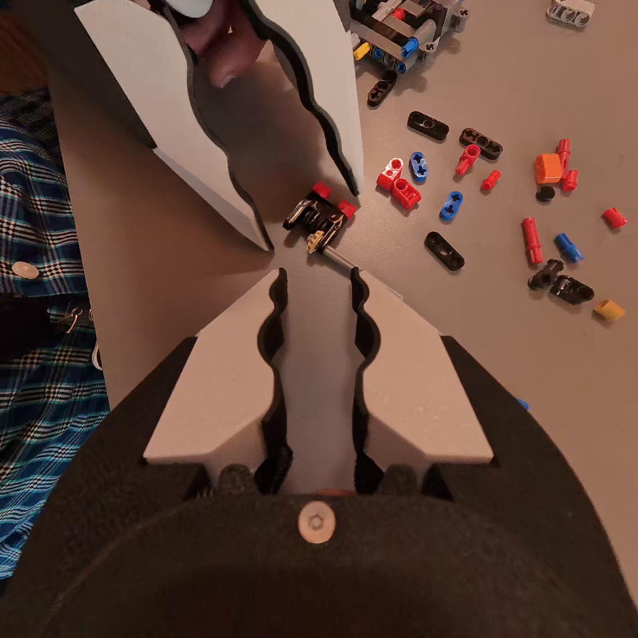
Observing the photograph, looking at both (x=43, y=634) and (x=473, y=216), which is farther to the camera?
(x=473, y=216)

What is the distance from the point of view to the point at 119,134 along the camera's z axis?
183 mm

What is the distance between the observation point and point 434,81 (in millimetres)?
176

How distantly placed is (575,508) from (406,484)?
29 millimetres

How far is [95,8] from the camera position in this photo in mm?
92

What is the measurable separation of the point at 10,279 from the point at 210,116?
0.440ft

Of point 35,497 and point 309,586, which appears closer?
point 309,586

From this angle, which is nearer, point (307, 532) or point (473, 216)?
point (307, 532)

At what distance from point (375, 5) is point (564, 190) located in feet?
0.491

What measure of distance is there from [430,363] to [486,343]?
0.084m

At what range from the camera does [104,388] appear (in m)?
0.206

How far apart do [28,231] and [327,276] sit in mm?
155

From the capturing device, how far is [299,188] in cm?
17.1

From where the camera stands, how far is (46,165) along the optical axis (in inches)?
7.29

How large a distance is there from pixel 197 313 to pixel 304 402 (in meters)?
0.070

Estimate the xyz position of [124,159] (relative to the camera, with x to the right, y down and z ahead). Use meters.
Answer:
(-0.112, -0.093, 0.180)

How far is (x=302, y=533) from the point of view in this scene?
0.165 feet

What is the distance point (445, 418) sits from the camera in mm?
71

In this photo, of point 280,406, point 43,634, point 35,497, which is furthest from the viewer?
point 35,497

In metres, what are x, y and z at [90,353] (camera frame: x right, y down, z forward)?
(-0.133, 0.019, 0.188)

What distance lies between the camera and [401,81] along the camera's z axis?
0.581 ft

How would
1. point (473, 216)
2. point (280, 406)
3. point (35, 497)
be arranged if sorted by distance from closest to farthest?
1. point (280, 406)
2. point (473, 216)
3. point (35, 497)

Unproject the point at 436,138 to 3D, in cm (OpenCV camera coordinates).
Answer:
(6.5, -10.0, 16.9)
